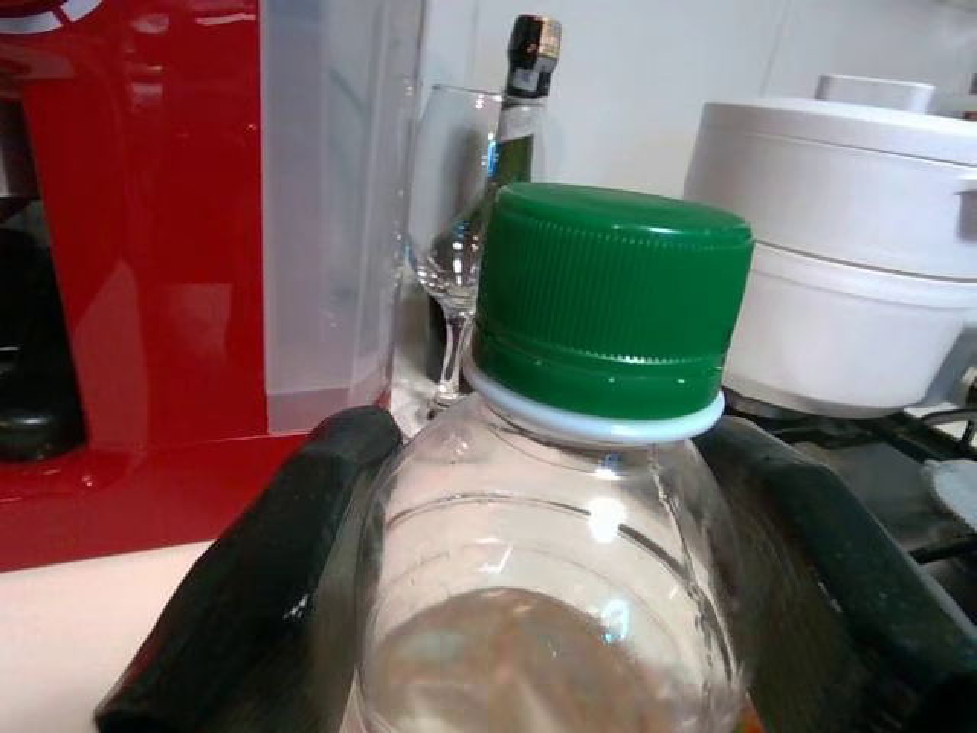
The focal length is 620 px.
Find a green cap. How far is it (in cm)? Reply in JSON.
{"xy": [611, 298], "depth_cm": 5.9}
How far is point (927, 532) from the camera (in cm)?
29.3
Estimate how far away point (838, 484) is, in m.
0.07
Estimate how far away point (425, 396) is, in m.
0.40
